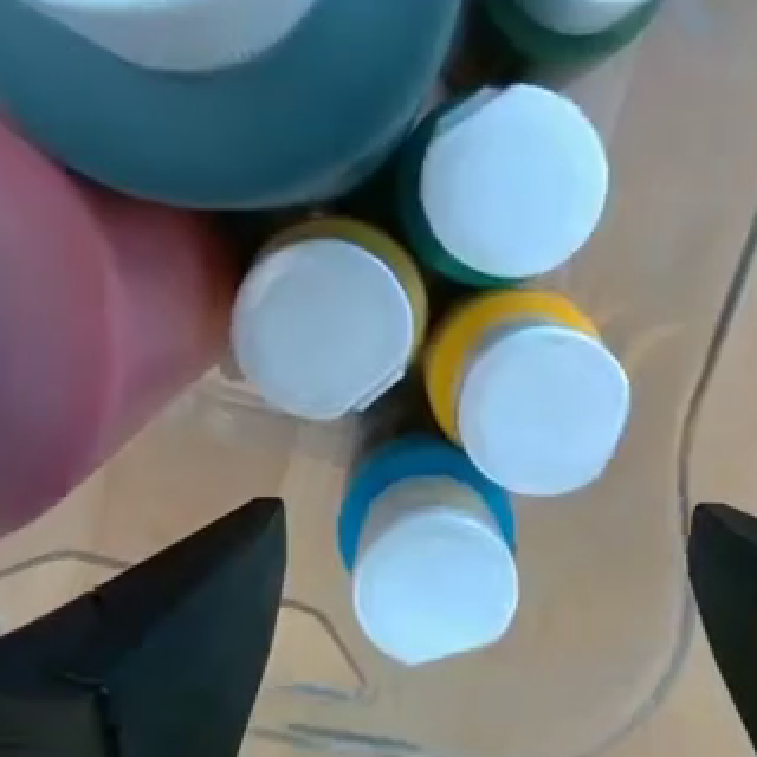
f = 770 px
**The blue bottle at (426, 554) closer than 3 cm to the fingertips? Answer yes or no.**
yes

